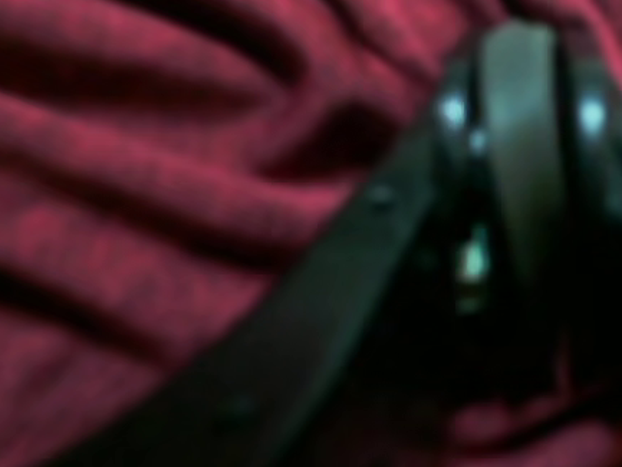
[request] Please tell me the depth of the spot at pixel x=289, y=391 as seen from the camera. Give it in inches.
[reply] That's 2.5 inches.
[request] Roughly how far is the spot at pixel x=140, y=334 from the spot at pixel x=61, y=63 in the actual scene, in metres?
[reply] Close to 0.041 metres.
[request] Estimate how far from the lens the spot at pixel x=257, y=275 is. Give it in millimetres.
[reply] 124 millimetres.
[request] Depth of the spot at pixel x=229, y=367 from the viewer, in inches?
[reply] 2.7 inches, roughly.
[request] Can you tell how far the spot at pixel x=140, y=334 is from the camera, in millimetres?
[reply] Somewhere near 124 millimetres.
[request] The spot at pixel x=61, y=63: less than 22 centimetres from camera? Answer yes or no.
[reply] Yes.
